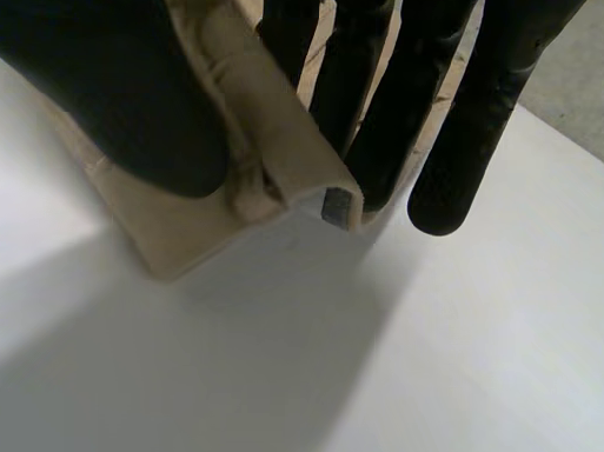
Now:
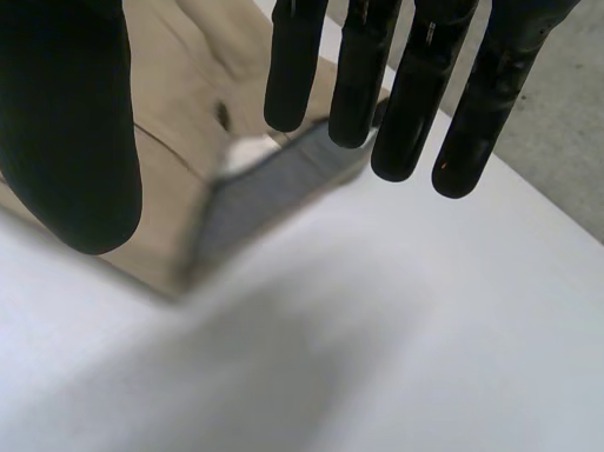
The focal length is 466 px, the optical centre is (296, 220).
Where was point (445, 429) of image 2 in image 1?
[468, 278]
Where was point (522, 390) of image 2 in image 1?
[524, 243]
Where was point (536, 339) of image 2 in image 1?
[525, 203]
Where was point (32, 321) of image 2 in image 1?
[26, 197]
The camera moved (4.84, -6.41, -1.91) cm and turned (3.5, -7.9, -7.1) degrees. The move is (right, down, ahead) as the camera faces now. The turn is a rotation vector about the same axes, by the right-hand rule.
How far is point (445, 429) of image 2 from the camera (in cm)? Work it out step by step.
Match in image 1: (468, 278)
Lens distortion: small
Corrected for the turn = (468, 278) rotated by (-3.5, 7.9, 7.1) degrees = (537, 338)
Shift in x = 537 - 445 = 92 px
Pixels from centre = 537 - 296 = 241 px
Depth = (focal length × move right - pixels from centre × move ahead) / shift = (466 × 4.84 - 241 × (-1.91)) / 92 = (2255.44 - (-460.31)) / 92 = 2715.75 / 92 = 29.5 cm
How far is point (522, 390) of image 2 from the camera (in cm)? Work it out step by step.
Match in image 1: (524, 243)
Lens distortion: small
Corrected for the turn = (524, 243) rotated by (-3.5, 7.9, 7.1) degrees = (605, 310)
Shift in x = 605 - 522 = 83 px
Pixels from centre = 605 - 296 = 309 px
Depth = (focal length × move right - pixels from centre × move ahead) / shift = (466 × 4.84 - 309 × (-1.91)) / 83 = (2255.44 - (-590.19)) / 83 = 2845.63 / 83 = 34.3 cm
